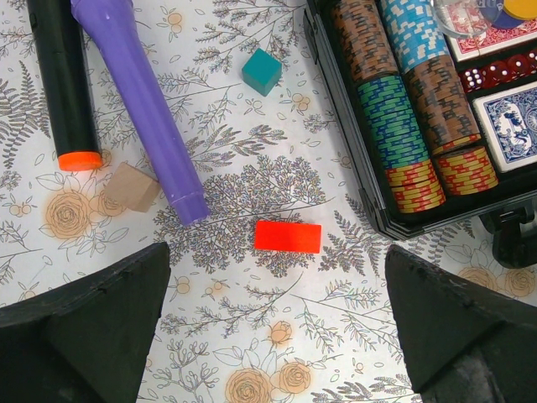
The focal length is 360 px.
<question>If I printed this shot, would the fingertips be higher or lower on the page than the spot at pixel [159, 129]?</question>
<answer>lower</answer>
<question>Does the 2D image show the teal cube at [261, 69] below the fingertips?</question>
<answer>no</answer>
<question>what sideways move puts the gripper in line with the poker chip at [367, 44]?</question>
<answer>7.3 cm to the right</answer>
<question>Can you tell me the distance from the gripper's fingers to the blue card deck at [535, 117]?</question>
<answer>28.2 cm</answer>
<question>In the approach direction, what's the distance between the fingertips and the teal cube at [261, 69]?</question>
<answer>20.3 cm</answer>
